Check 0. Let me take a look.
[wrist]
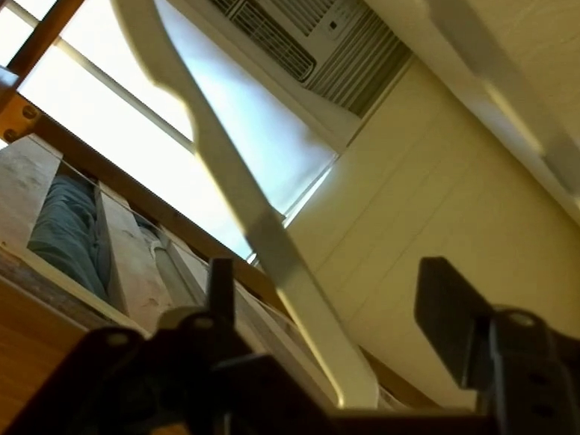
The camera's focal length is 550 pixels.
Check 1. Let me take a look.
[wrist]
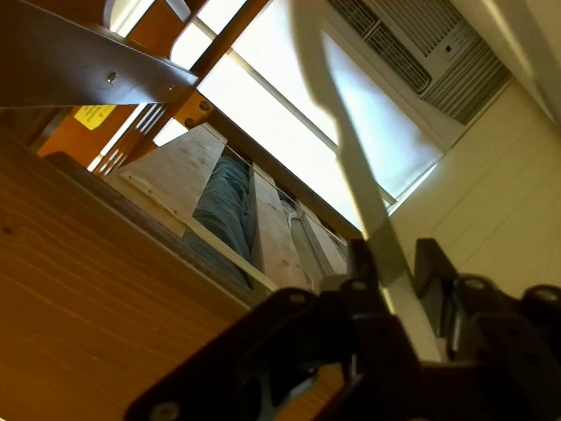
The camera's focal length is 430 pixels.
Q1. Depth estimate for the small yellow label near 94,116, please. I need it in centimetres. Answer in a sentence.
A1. It's roughly 75.8 centimetres from the lens.

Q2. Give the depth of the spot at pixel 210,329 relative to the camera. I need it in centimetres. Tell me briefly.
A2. Maybe 17.5 centimetres.

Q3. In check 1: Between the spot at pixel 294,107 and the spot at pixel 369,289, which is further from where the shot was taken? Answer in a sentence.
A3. The farther one is the spot at pixel 294,107.

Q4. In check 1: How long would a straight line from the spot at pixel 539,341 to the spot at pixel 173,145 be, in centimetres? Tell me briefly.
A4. approx 52.8 centimetres

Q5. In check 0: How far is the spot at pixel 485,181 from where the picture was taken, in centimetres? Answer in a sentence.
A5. I'd say 144.9 centimetres.

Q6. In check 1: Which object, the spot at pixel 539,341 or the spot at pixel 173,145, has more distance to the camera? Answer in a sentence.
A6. The spot at pixel 173,145 is the more distant one.

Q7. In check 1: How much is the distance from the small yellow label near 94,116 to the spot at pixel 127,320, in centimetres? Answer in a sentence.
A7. It's about 67.1 centimetres.

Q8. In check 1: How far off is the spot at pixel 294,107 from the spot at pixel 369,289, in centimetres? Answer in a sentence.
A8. They're about 109.8 centimetres apart.

